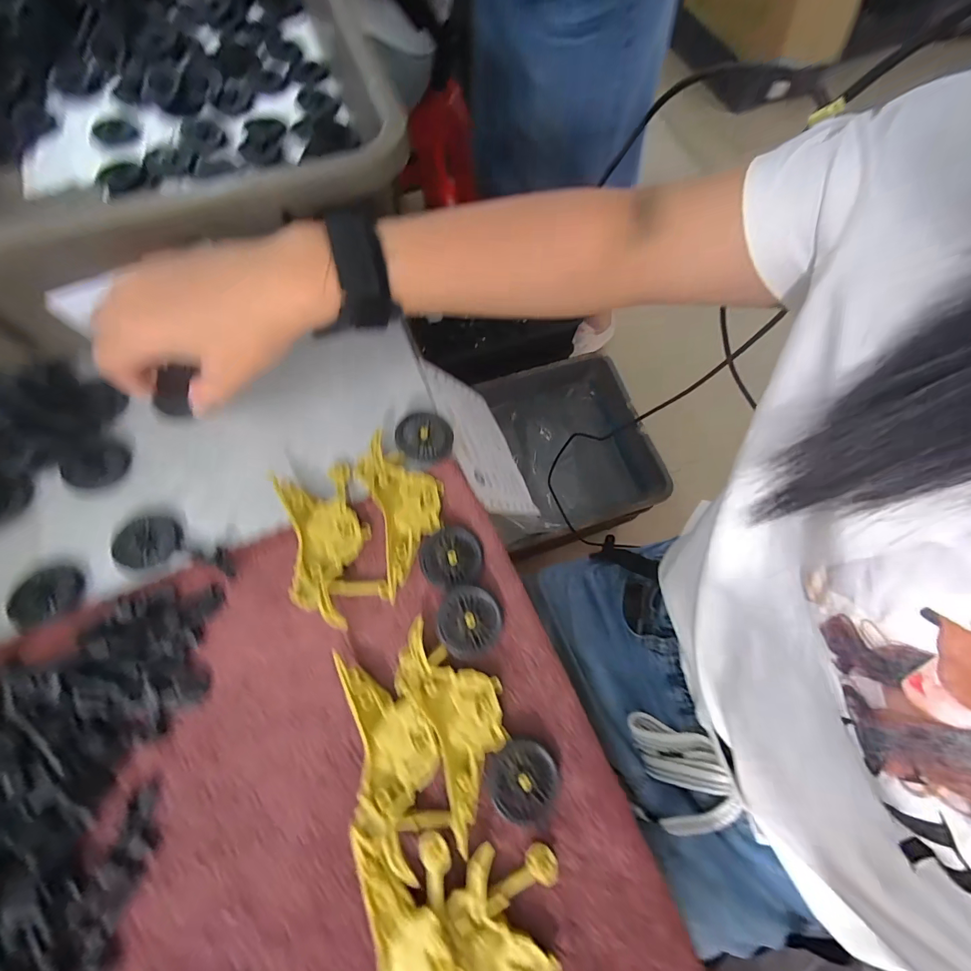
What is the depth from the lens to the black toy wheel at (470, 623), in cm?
23.9
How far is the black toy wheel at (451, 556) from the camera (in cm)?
25.3
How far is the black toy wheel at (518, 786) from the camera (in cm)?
21.7
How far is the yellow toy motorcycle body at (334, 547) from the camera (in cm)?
25.3
